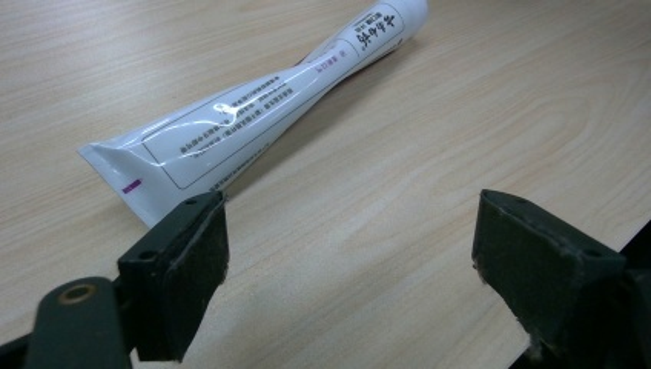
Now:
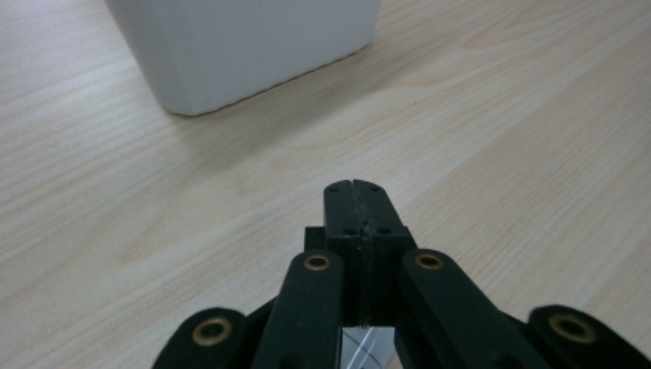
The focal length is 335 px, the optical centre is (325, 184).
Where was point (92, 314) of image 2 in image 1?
[226, 27]
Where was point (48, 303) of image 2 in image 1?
[199, 21]
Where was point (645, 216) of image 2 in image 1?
[582, 22]
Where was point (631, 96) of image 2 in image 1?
out of view
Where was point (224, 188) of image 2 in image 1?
out of view
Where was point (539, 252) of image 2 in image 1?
[507, 30]
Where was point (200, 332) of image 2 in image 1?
on the gripper
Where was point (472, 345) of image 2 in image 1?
on the gripper
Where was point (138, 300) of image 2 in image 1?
[253, 24]
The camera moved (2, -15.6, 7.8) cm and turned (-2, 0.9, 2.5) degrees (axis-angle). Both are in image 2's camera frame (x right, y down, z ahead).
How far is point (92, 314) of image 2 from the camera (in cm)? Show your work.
Same point in image 1: (226, 27)
Lens distortion: small
With the camera's turn undone = (226, 27) rotated by (2, -0.9, -2.5) degrees = (211, 16)
Parallax in y = 16 - 314 = -298 px
Pixels from centre = 16 - 184 = -168 px
Depth = (focal length × move down - pixels from centre × move ahead) / parallax = (335 × (-15.6) - (-168) × 7.8) / (-298) = (-5226 - (-1310.4)) / (-298) = -3915.6 / (-298) = 13.1 cm
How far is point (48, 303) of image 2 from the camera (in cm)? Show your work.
Same point in image 1: (199, 21)
Lens distortion: small
With the camera's turn undone = (199, 21) rotated by (2, -0.9, -2.5) degrees = (183, 11)
Parallax in y = 11 - 303 = -292 px
Pixels from centre = 11 - 184 = -173 px
Depth = (focal length × move down - pixels from centre × move ahead) / parallax = (335 × (-15.6) - (-173) × 7.8) / (-292) = (-5226 - (-1349.4)) / (-292) = -3876.6 / (-292) = 13.3 cm
